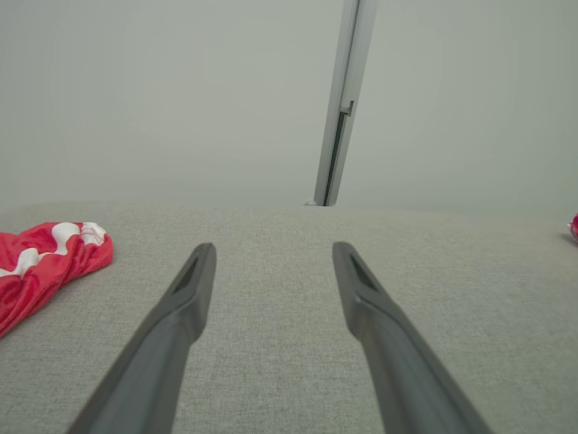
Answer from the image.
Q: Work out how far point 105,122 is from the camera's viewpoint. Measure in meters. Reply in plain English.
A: I'd estimate 0.668 metres.
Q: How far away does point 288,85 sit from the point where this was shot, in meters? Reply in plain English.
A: 0.682 metres or so.
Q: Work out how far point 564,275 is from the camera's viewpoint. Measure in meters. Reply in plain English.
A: Maybe 0.352 metres.
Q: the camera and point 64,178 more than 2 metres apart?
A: No
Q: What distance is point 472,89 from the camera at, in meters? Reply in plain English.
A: 0.703 metres or so.
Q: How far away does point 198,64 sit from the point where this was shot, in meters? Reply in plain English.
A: Roughly 0.640 metres from the viewpoint.
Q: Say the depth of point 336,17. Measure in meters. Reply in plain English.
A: Estimated at 0.632 metres.
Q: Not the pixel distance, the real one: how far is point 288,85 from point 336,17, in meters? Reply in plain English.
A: They're about 0.166 metres apart.
